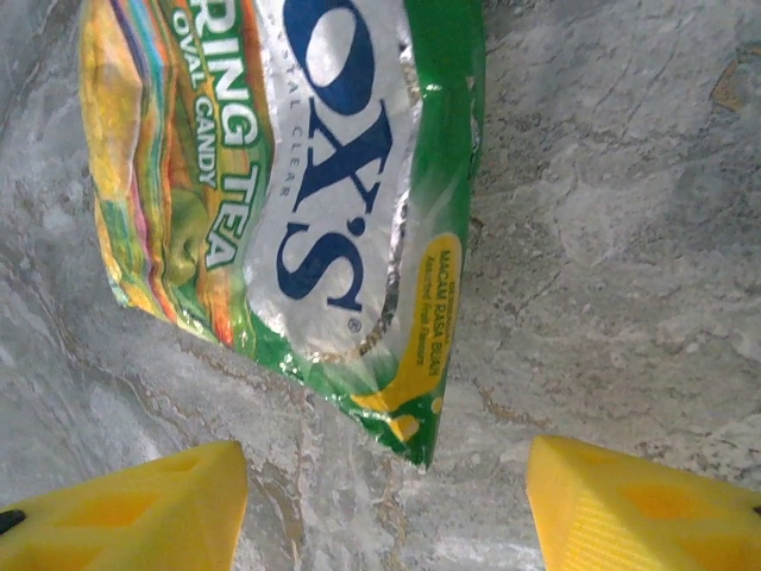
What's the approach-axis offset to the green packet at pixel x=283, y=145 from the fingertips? 0.024 metres
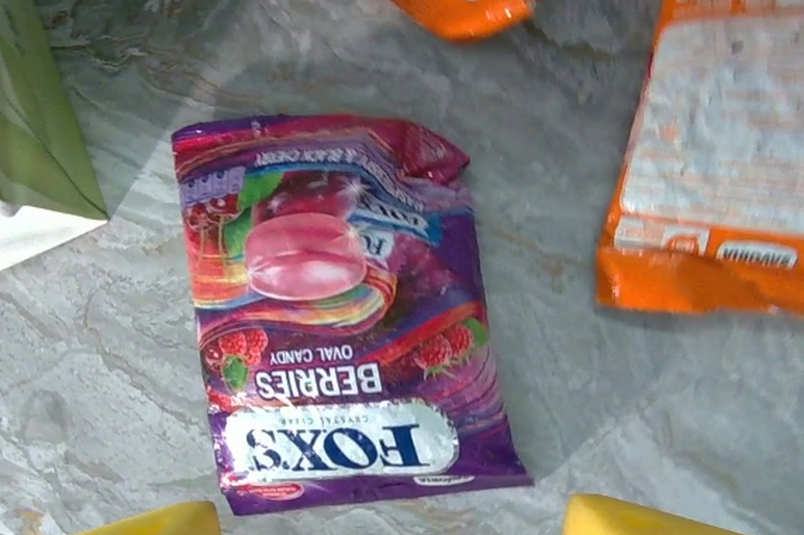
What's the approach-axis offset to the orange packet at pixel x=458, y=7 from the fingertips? 0.155 metres
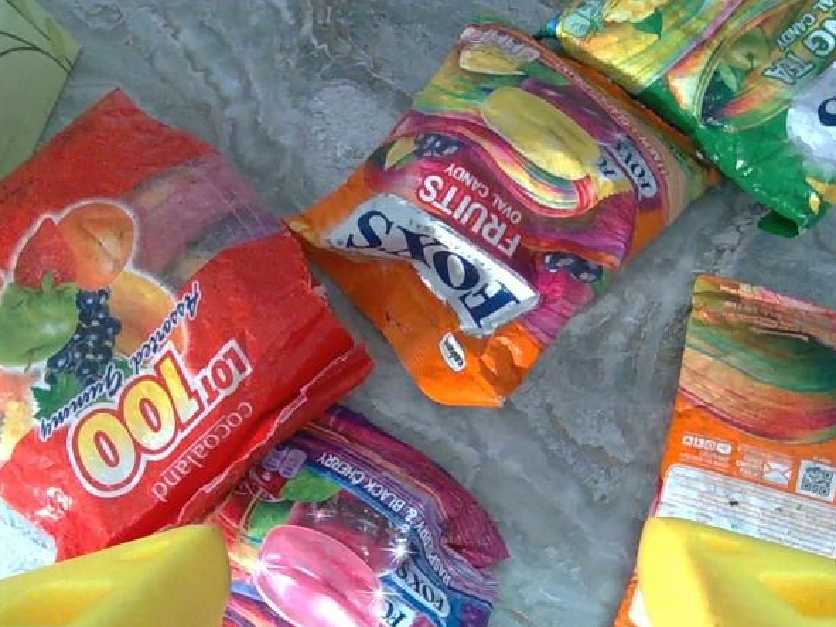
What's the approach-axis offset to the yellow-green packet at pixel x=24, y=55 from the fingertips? 0.225 metres
